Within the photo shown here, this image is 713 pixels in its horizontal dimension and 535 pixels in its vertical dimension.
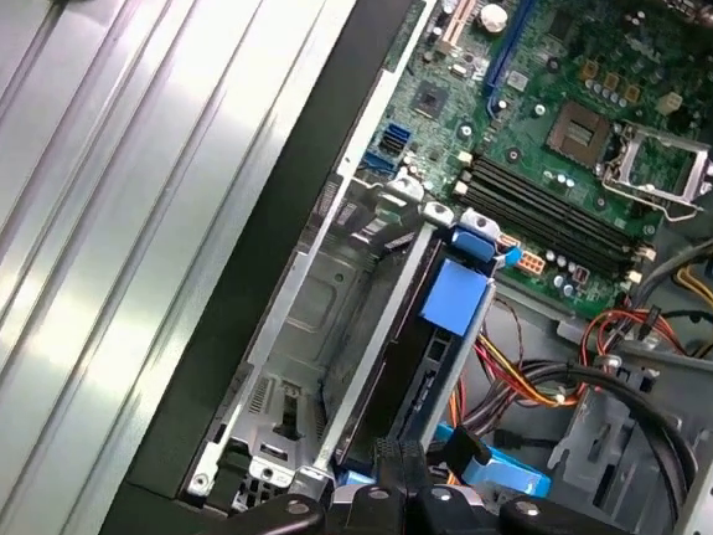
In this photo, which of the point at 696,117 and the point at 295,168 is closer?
the point at 295,168

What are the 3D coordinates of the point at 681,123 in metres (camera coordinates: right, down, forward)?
(0.246, -0.109, 0.363)

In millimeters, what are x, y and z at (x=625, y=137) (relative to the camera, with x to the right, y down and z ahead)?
(197, -95, 352)

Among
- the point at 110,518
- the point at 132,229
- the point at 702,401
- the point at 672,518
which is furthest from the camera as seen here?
the point at 132,229

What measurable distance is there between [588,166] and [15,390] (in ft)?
1.403

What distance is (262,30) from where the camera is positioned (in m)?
0.355

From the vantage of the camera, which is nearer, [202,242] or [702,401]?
[702,401]

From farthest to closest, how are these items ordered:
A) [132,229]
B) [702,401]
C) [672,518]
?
[132,229] → [702,401] → [672,518]

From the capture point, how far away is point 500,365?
283 millimetres

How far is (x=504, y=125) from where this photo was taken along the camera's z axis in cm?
34.9

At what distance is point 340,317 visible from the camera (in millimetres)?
348

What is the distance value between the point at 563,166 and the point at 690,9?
0.159 m

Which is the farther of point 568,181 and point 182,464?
point 568,181

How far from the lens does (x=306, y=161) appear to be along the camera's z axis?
0.177 m

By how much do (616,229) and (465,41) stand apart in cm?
17.3

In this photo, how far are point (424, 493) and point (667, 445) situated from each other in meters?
0.213

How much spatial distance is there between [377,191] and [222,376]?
0.095 metres

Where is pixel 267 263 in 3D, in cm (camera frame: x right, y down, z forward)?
(-3.2, -0.1, 17.5)

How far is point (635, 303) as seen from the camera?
345mm

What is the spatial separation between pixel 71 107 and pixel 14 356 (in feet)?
0.568

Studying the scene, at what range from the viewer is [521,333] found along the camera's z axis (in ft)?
1.178

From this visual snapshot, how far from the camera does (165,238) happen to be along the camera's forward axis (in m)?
0.344

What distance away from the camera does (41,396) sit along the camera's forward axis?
332 mm
